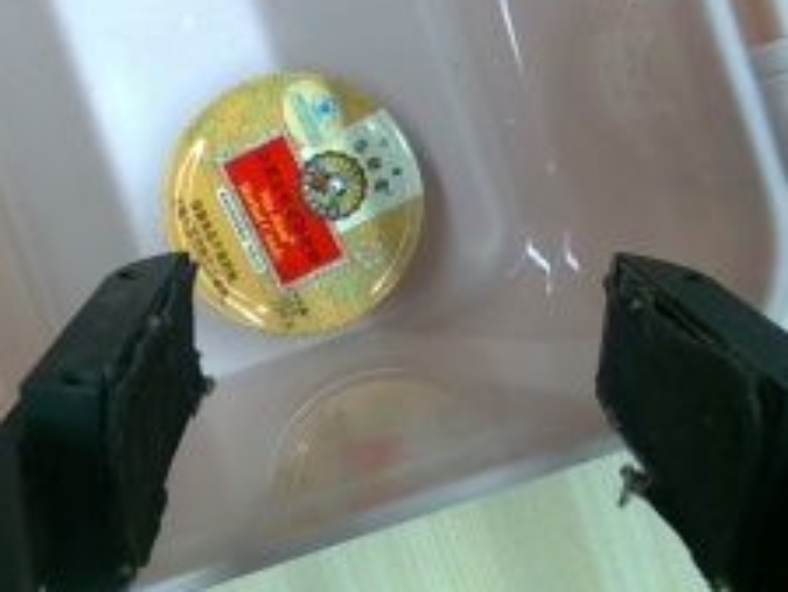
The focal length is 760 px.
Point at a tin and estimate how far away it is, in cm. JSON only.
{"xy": [295, 201], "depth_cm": 20.0}
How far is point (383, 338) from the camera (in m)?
0.227
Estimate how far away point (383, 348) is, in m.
0.224
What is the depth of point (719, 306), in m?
0.083
